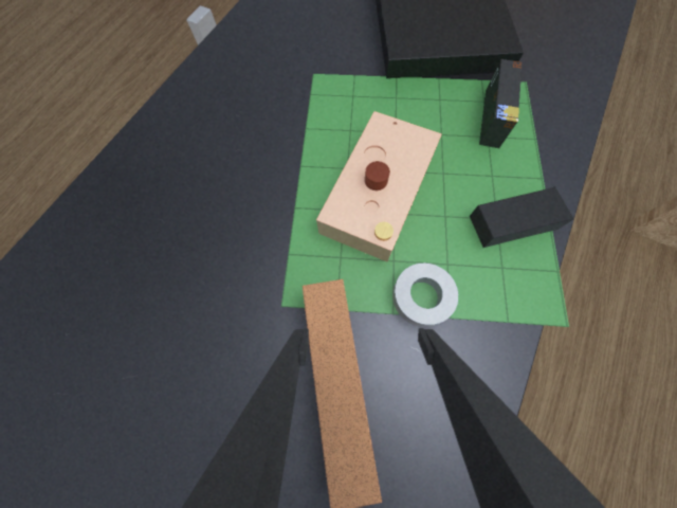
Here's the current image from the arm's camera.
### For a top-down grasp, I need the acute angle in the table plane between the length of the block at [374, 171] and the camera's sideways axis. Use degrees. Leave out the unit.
65

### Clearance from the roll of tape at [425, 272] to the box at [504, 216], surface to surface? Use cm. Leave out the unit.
6

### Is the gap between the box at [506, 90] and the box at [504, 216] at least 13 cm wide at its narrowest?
no

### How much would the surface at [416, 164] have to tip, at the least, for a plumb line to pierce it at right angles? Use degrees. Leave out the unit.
0

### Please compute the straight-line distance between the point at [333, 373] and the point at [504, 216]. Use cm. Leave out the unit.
24

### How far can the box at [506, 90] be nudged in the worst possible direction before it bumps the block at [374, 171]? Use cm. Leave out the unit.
6

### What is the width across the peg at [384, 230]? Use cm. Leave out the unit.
2

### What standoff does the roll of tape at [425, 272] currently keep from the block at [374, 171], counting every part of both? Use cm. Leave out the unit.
2

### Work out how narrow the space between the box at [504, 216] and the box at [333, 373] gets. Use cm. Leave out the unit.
16

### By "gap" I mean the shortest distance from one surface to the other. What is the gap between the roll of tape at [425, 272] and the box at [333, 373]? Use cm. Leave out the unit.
5

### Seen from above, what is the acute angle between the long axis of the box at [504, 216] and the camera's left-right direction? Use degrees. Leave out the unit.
14

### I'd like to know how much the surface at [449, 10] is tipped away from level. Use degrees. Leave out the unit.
0

